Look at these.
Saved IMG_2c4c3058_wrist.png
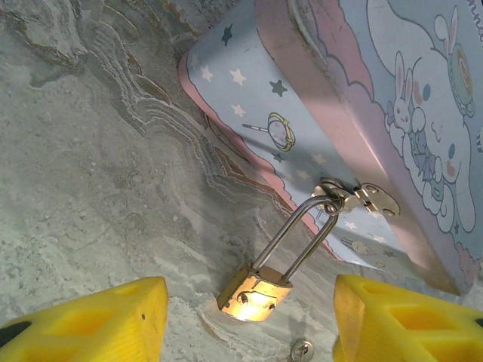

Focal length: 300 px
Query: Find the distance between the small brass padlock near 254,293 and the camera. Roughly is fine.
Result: That's 14 cm.
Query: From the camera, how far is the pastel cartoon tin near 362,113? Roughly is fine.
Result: I'd say 9 cm.
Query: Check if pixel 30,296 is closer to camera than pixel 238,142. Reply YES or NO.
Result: YES.
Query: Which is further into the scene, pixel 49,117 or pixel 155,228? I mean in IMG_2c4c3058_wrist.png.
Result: Pixel 155,228 sits farther back.
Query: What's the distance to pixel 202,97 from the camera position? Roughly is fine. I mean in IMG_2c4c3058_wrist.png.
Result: Depth: 13 cm.
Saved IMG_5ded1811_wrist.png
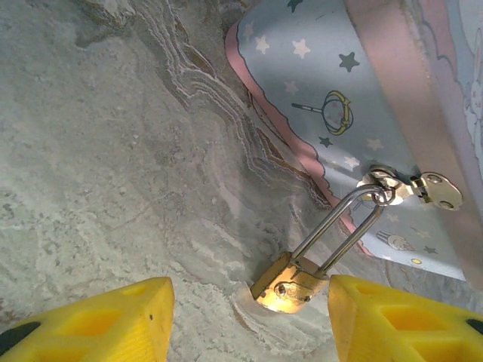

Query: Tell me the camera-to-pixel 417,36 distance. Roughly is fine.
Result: Maybe 7 cm.
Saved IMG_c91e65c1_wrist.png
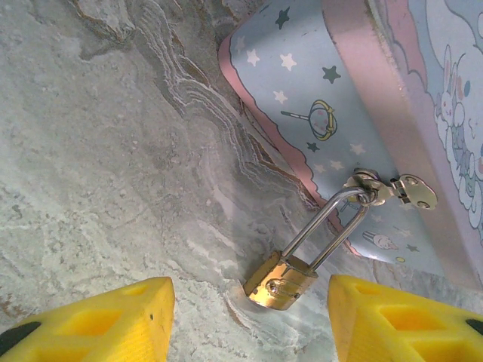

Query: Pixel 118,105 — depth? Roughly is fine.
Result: Depth: 11 cm.
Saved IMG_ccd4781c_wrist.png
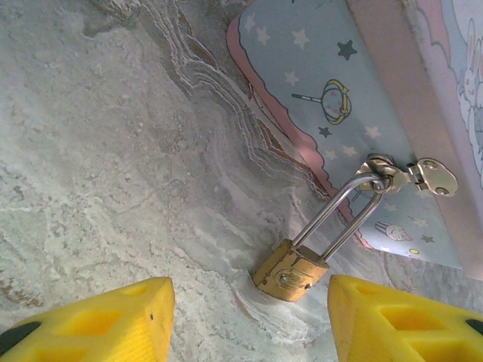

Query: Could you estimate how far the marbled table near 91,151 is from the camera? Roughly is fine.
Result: 10 cm from the camera.
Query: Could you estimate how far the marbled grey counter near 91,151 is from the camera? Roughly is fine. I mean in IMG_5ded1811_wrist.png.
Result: The depth is 10 cm.
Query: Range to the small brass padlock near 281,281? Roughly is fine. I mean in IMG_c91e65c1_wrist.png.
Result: Roughly 14 cm.
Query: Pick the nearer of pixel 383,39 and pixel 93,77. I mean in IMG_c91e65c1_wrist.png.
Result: Pixel 383,39.
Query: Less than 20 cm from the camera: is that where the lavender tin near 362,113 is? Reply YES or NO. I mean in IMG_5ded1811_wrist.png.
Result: YES.
